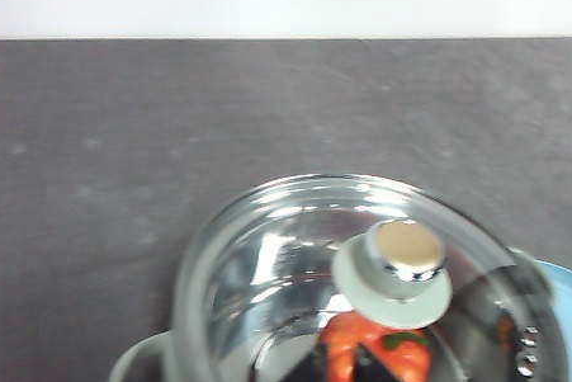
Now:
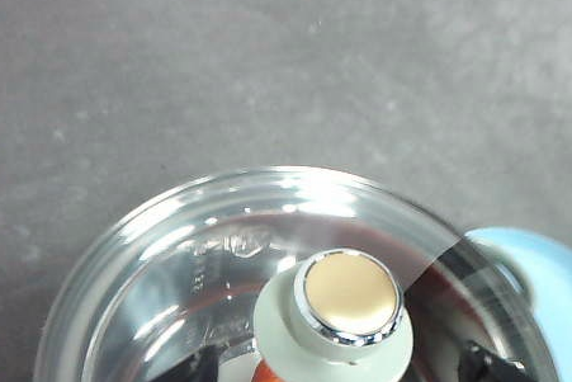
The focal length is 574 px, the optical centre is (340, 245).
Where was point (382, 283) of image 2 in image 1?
[428, 248]
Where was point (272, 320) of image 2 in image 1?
[346, 269]
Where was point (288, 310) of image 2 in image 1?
[358, 261]
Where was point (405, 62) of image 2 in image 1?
[462, 120]
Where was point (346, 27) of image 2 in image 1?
[414, 88]
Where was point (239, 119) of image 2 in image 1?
[317, 154]
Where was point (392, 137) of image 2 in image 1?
[446, 180]
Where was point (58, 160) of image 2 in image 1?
[173, 171]
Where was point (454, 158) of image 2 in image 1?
[500, 201]
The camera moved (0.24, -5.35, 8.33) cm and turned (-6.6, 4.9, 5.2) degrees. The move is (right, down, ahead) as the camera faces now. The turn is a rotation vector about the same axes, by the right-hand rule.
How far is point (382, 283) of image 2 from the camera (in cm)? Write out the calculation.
Match in image 1: (428, 248)
Lens distortion: small
Corrected for the turn = (428, 248) rotated by (6.6, -4.9, -5.2) degrees = (376, 176)
Shift in y = 176 - 283 = -107 px
Pixels from centre = 176 - 245 = -69 px
Depth = (focal length × move down - pixels from centre × move ahead) / shift = (574 × (-5.35) - (-69) × 8.33) / (-107) = (-3070.9 - (-574.77)) / (-107) = -2496.13 / (-107) = 23.3 cm
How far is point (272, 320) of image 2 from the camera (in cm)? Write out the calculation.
Match in image 1: (346, 269)
Lens distortion: small
Corrected for the turn = (346, 269) rotated by (6.6, -4.9, -5.2) degrees = (296, 204)
Shift in y = 204 - 320 = -116 px
Pixels from centre = 204 - 245 = -41 px
Depth = (focal length × move down - pixels from centre × move ahead) / shift = (574 × (-5.35) - (-41) × 8.33) / (-116) = (-3070.9 - (-341.53)) / (-116) = -2729.37 / (-116) = 23.5 cm
